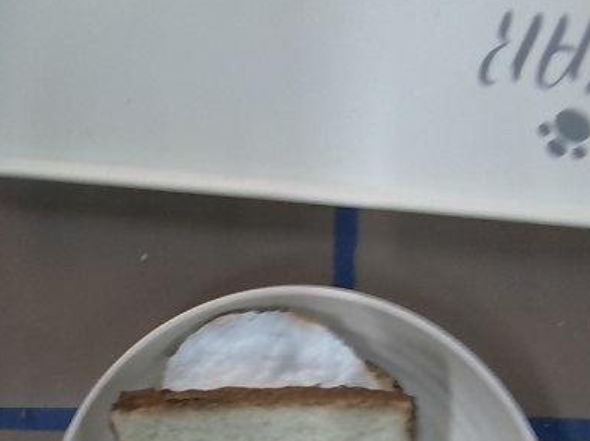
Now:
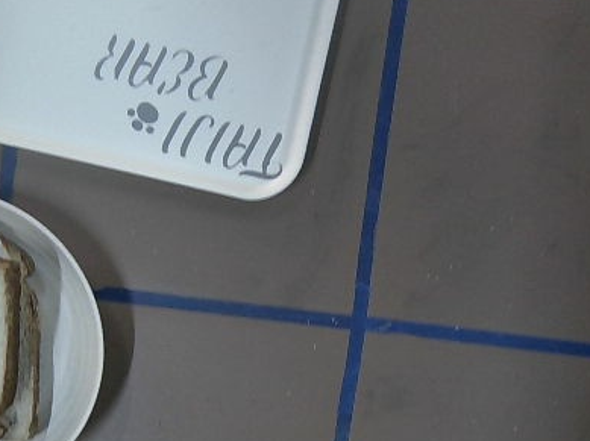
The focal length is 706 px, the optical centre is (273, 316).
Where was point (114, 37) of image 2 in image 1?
[508, 14]
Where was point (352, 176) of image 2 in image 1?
out of view
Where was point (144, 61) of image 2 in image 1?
[561, 44]
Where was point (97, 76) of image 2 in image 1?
[485, 80]
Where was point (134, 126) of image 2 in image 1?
[552, 150]
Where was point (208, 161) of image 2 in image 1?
out of view
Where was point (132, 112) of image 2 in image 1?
[547, 129]
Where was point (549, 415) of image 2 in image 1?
out of view
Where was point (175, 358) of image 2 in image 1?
out of view
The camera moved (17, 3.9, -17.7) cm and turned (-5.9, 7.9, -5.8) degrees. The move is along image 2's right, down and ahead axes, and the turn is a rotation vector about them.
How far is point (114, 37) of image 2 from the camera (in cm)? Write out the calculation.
Match in image 1: (508, 14)
Lens distortion: small
Corrected for the turn = (508, 14) rotated by (5.9, -7.9, 5.8) degrees = (445, -41)
Shift in x = 445 - 114 = 331 px
Pixels from centre = 445 - 273 = 172 px
Depth = (focal length · move right - pixels from centre · move ahead) / shift = (706 · 17 - 172 · (-17.7)) / 331 = (12002 - (-3044.4)) / 331 = 15046.4 / 331 = 45.5 cm
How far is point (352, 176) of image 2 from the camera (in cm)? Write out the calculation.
Match in image 1: out of view, so can't triangulate
Depth by eye ≈ 46.7 cm
